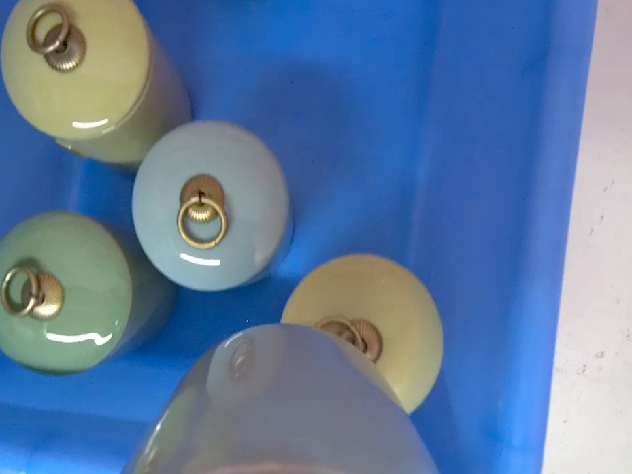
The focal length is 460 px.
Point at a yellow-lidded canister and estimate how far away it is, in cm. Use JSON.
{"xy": [394, 309], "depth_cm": 21.5}
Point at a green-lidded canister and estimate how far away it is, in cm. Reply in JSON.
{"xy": [57, 292], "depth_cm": 23.0}
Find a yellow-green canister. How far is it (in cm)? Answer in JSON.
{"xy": [74, 56], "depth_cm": 23.1}
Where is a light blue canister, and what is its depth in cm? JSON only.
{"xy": [208, 205], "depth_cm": 22.0}
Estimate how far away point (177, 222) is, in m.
0.223
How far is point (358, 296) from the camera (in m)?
0.215
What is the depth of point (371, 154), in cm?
31.1
